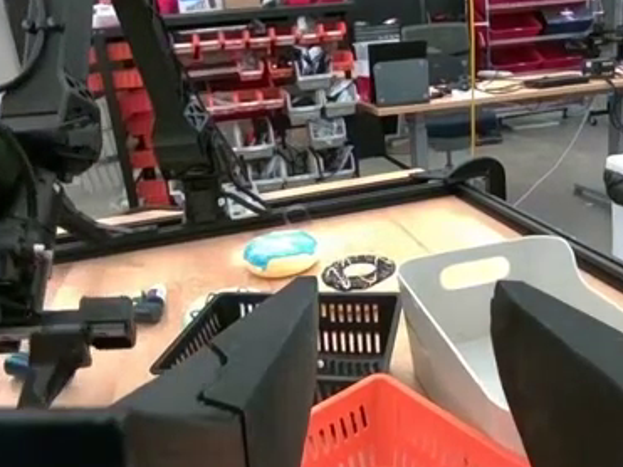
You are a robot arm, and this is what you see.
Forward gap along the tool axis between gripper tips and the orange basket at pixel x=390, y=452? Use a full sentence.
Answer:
The along-axis distance from the fingertips to the orange basket at pixel x=390, y=452 works out to 13.5 centimetres.
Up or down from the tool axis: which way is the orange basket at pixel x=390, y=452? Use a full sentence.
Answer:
In the tool frame, the vertical direction toward the orange basket at pixel x=390, y=452 is down.
